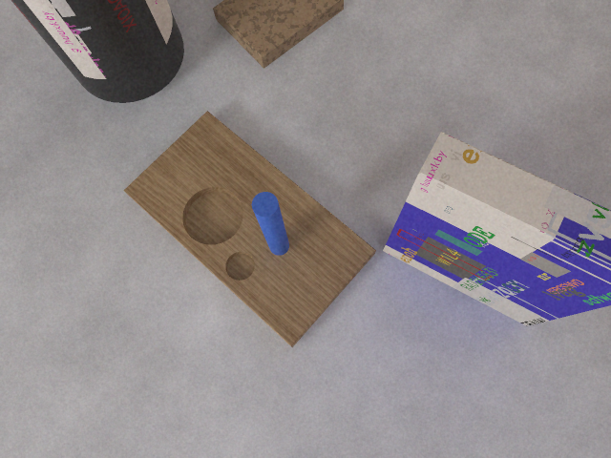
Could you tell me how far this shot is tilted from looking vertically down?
17°

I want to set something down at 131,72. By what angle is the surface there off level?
90°

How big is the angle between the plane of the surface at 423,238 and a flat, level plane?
90°

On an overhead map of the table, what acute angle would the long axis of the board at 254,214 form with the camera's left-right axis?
42°

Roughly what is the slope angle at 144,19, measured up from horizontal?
90°

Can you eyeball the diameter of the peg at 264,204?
1 cm

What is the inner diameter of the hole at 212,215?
4 cm

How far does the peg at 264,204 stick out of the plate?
7 cm

